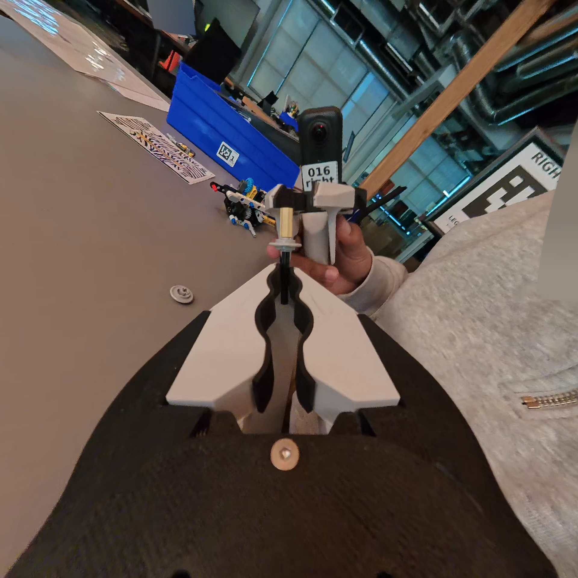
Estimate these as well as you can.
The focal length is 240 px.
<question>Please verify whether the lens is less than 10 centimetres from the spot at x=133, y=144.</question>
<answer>No</answer>
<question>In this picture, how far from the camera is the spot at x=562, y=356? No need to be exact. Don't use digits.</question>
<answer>Fifteen centimetres</answer>
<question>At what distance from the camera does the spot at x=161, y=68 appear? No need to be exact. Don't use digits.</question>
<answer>One hundred ninety-nine centimetres</answer>
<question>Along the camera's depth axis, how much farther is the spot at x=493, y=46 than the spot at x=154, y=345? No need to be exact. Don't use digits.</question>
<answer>One hundred eighty-nine centimetres</answer>
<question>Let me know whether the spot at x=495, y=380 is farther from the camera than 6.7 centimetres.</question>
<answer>Yes</answer>
